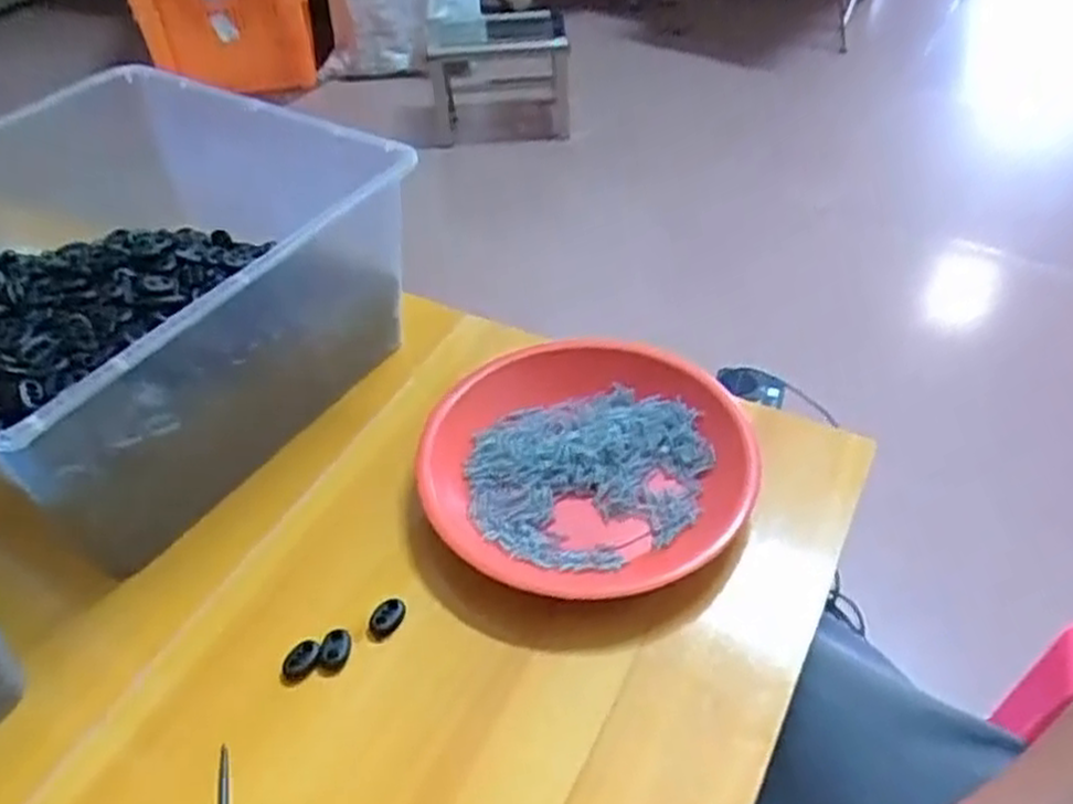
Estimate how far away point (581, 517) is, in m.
0.50
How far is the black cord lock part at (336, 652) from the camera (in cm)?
44.5
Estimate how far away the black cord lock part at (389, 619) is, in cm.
45.9
